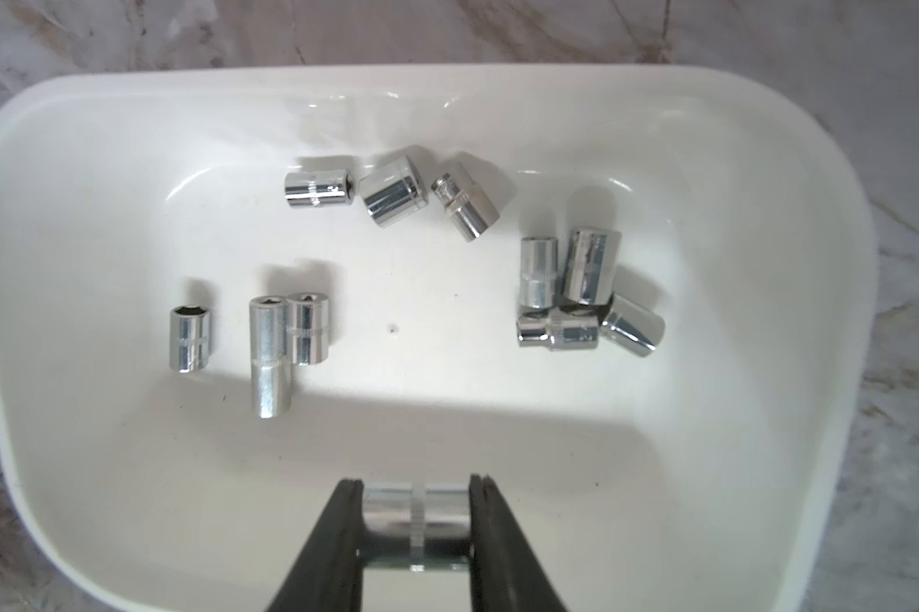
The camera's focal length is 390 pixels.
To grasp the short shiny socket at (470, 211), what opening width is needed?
0.016 m
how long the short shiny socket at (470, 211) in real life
0.026 m
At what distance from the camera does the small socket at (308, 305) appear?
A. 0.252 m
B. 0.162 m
B. 0.162 m
